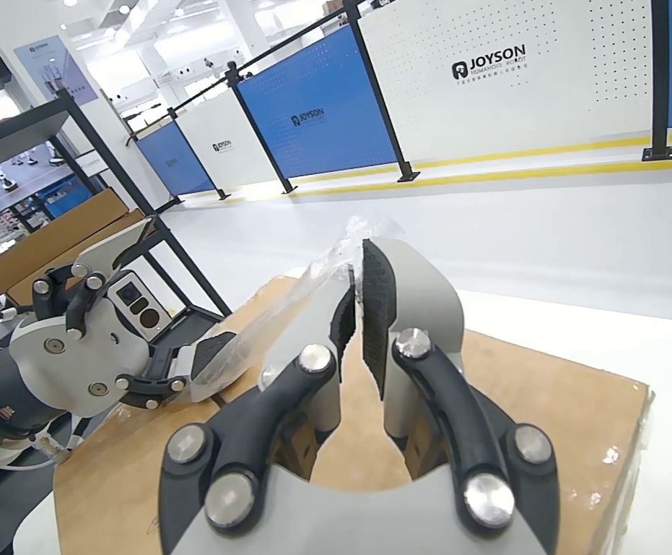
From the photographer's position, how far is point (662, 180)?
1300mm

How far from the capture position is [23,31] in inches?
110.45

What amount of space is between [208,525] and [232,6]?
621.5 centimetres

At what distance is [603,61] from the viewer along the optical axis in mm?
1354

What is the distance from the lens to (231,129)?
127.50 inches

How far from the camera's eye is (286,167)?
10.335 feet

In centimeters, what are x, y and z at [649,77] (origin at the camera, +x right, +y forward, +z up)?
(138.1, 128.1, 87.0)

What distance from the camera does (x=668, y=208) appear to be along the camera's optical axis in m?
1.18

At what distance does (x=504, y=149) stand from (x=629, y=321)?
1.92m

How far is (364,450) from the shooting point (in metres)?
0.19

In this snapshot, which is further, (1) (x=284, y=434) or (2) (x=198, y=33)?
(2) (x=198, y=33)

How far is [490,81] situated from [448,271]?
1.12 m

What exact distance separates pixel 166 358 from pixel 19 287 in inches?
25.27

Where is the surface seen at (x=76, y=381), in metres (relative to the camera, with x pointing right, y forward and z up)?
(-0.167, 0.247, -0.067)

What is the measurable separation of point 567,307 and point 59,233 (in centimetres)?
92.0

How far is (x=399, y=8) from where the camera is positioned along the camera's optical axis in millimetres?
1737

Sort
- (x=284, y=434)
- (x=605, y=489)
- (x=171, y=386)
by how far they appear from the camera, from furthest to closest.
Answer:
(x=171, y=386)
(x=605, y=489)
(x=284, y=434)

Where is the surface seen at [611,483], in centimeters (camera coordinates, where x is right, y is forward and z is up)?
(10.5, 12.6, -8.0)

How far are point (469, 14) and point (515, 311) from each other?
5.987 feet

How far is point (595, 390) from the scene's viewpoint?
15.1 cm

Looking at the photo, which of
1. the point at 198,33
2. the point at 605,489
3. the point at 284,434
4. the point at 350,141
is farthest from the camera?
the point at 198,33

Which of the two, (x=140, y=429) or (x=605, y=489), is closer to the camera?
(x=605, y=489)

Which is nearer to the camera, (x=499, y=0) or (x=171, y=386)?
(x=171, y=386)
